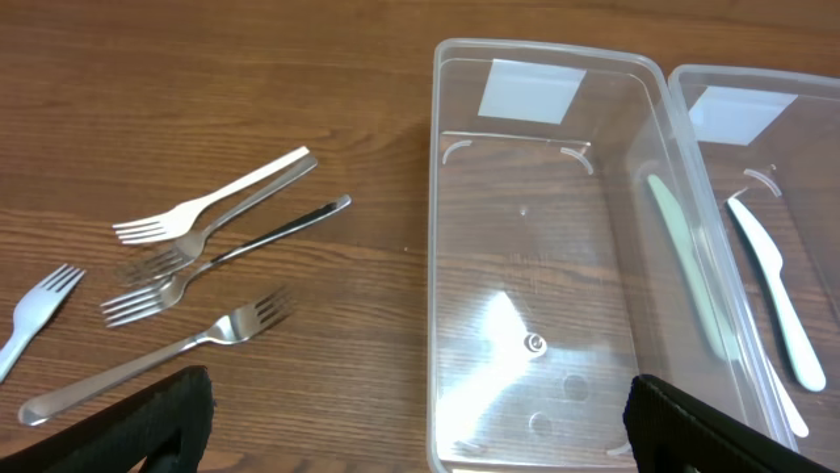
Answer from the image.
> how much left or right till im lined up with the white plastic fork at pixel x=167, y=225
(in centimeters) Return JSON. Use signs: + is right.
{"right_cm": -20.7}
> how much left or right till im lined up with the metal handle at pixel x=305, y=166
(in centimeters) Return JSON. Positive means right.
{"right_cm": -10.6}
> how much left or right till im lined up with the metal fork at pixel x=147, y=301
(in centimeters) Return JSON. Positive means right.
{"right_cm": -20.6}
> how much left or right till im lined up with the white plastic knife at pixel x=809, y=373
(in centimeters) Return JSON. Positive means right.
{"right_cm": 30.0}
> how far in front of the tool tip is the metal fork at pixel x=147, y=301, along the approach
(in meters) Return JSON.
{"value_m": 0.193}
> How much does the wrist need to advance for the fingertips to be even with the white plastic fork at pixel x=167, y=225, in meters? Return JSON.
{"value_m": 0.244}
